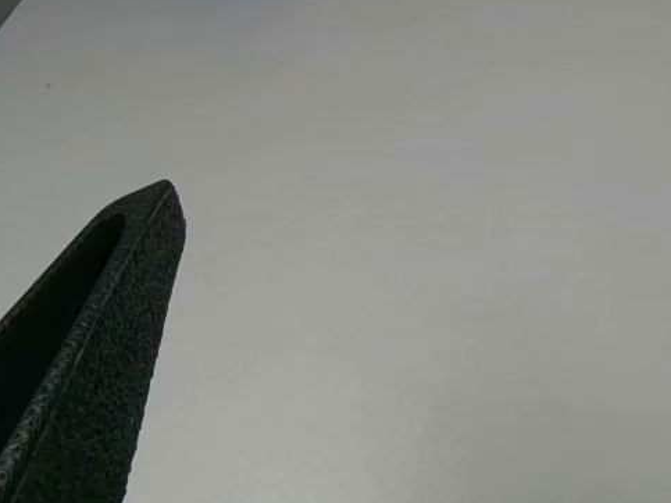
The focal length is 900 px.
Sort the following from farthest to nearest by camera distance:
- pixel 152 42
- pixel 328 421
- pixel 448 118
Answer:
1. pixel 152 42
2. pixel 448 118
3. pixel 328 421

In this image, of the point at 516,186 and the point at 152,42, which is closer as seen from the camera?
the point at 516,186

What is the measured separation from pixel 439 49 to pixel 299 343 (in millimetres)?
180

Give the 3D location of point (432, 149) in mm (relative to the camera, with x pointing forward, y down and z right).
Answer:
(357, -41, 40)

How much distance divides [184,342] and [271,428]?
0.053 m

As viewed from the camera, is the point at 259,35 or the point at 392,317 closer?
the point at 392,317

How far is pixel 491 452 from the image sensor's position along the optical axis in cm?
24.8

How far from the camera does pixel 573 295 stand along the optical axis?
28.3 cm

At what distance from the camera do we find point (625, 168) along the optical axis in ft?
1.052

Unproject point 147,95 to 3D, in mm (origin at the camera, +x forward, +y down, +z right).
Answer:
(442, -74, -87)

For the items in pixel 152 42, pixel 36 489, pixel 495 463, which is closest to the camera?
pixel 36 489

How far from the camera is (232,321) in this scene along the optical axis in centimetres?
31.4

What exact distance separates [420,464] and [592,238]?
10.2 cm

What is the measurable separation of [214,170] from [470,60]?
0.405ft

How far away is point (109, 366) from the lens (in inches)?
3.97

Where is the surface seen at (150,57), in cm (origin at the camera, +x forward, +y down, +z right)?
(47.2, -9.8, -9.1)

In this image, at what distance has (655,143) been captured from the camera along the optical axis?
1.074 feet

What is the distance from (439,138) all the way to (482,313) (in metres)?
0.100

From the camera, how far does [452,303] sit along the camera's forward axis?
0.294 metres

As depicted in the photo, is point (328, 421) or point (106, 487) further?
point (328, 421)

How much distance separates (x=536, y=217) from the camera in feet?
1.028

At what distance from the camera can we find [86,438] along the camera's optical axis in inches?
3.72

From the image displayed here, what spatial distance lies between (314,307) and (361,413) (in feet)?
0.163
